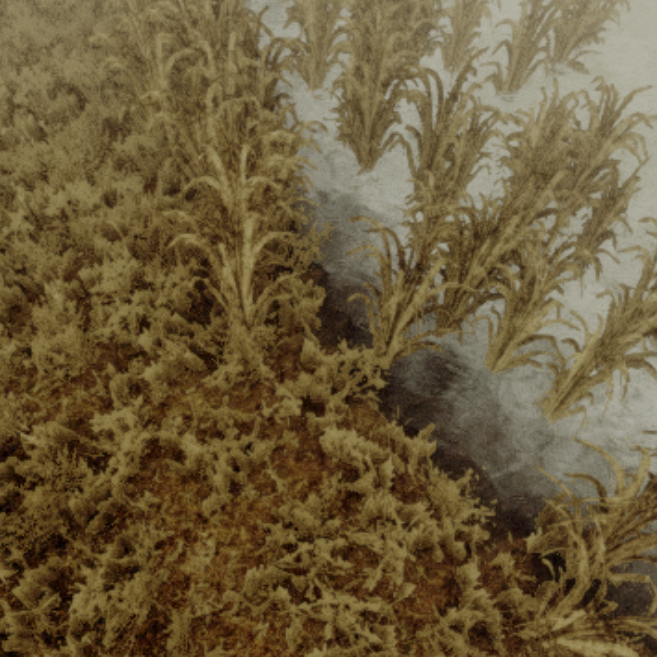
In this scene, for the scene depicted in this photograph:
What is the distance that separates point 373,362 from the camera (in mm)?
5077

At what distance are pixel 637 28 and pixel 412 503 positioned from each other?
9.43 m

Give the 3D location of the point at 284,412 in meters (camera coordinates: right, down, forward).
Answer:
(-0.38, 0.75, 5.32)

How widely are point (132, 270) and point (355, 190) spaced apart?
2770 millimetres

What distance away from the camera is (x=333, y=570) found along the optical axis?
461cm

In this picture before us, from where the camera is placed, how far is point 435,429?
17.4 feet

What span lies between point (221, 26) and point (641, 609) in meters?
6.26

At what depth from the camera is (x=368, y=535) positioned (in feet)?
15.0

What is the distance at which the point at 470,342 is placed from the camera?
233 inches

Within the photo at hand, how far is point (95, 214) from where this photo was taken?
256 inches

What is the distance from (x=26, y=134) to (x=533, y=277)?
5.66 metres

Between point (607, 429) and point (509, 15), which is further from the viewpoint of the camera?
point (509, 15)

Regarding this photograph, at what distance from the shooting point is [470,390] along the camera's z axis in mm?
5584

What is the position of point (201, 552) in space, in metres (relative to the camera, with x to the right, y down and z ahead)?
(-0.96, 1.70, 4.58)

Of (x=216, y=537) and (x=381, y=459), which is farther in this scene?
(x=381, y=459)

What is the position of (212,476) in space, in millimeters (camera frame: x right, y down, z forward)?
(-914, 1164, 4748)

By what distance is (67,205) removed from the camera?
6.18 m

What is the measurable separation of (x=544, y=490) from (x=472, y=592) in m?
1.21

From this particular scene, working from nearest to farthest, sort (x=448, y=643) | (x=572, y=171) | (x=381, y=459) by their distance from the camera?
(x=448, y=643) → (x=381, y=459) → (x=572, y=171)

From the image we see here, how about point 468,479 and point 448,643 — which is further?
point 468,479

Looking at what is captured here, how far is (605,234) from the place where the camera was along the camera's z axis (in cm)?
591

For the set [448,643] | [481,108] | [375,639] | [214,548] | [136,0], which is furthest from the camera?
[136,0]

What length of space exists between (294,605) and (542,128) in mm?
5197
